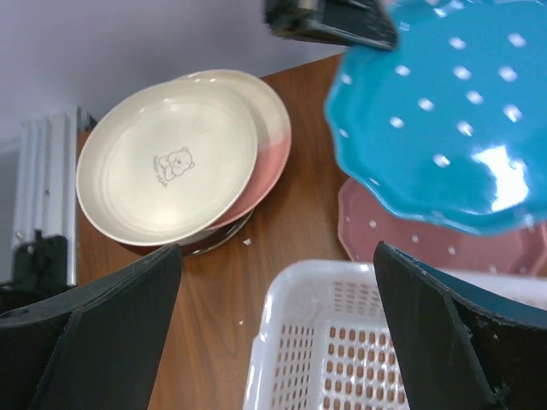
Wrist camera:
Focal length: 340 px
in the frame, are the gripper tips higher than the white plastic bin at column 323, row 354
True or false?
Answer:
True.
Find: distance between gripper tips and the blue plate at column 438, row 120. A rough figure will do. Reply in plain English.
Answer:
It's 16 cm.
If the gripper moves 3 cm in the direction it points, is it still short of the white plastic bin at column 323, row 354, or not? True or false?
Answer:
false
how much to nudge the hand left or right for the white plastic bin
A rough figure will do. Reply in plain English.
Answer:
About 4 cm to the right.
